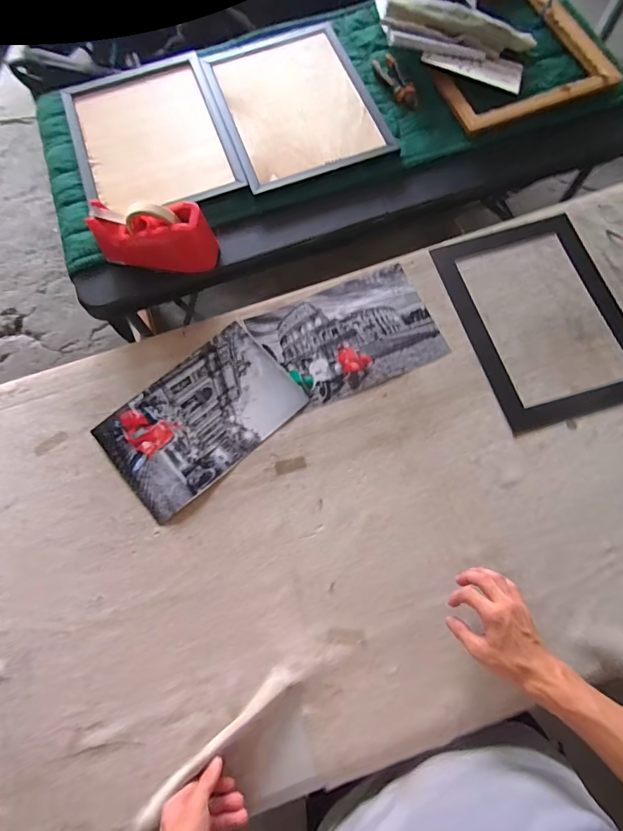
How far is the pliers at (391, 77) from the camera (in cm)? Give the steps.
Edge pixels: (376, 59), (413, 108)
Real size across the line of sight ≈ 13.3 cm
Size in the image = √((413 - 376)² + (108 - 59)²) = 61 px
Focal length ≈ 420 px
Depth = focal length × real size / size in the image = 420 × 13.3 / 61 = 91.6 cm
